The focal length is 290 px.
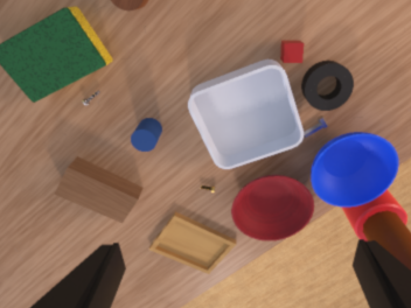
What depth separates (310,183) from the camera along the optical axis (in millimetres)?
449

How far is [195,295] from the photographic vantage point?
0.603m

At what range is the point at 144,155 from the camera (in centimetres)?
44.1

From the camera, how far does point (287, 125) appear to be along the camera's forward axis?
39.6 cm

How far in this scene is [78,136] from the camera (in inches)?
17.00

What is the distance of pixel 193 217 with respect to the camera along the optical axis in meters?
0.498

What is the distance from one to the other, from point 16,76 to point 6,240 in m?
0.319

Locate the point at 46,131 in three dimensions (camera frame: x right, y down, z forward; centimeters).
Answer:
(-22.0, -3.4, 43.0)

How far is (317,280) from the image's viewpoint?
1.644m

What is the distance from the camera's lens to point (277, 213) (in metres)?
0.477

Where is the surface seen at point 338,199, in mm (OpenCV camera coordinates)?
(206, 71, 422)

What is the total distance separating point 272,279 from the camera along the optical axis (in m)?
1.653

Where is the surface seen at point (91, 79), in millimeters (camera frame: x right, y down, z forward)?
(-146, -98, 387)
